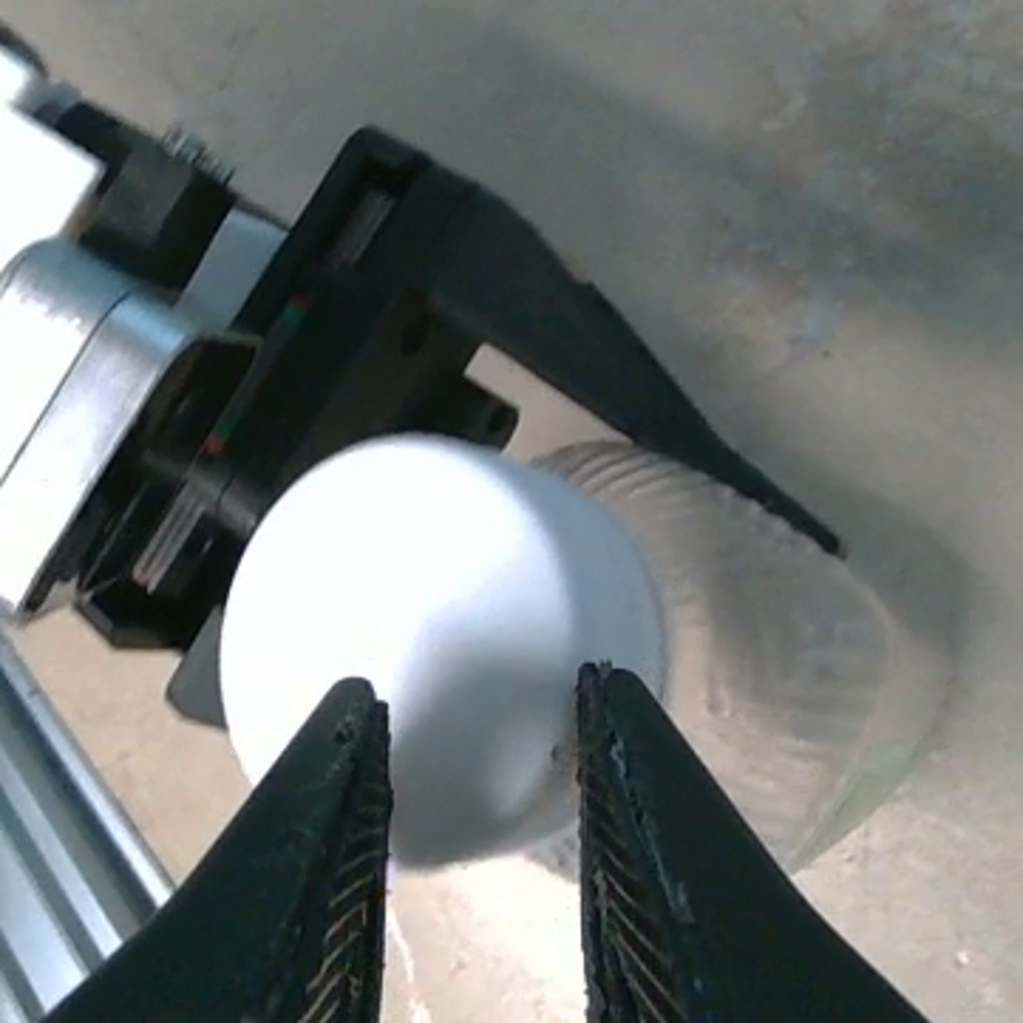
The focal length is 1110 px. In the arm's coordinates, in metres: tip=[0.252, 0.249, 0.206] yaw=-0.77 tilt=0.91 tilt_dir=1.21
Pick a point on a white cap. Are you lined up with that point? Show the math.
White cap: pixel (437, 647)
Going straight down, the gripper lands at: (485, 734)
Error right in the image: about -0.004 m
Error up in the image: about 0.007 m
Image right, in the arm's axes = (cos(yaw), sin(yaw)) = (cos(-0.77), sin(-0.77)) = (0.718, -0.696)
Image up, in the arm's axes = (-sin(yaw), cos(yaw)) = (0.696, 0.718)
Move = error right * image right + error up * image up = -0.004 * (0.718, -0.696) + 0.007 * (0.696, 0.718) = (0.002, 0.008) m
New position = tip + move = (0.252, 0.249) + (0.002, 0.008) = (0.254, 0.257) m
Distance to move = sqrt(0.002^2 + 0.008^2) = 0.008 m
Lined up (within 0.02 m)? 0.008 < 0.02, so yes
